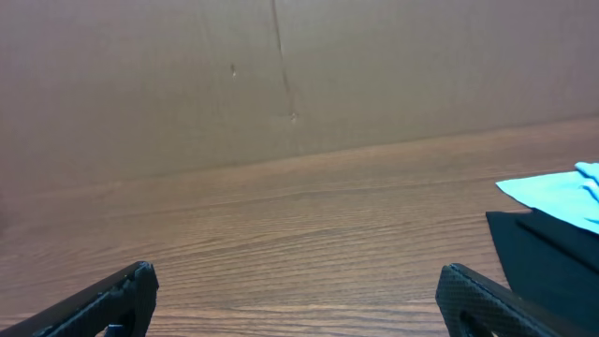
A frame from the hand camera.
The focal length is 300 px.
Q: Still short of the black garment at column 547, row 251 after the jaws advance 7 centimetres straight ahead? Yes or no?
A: yes
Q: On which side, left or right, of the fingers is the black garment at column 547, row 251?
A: right
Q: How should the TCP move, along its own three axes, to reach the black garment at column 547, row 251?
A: right by 24.9 centimetres, down by 13.0 centimetres, forward by 16.8 centimetres
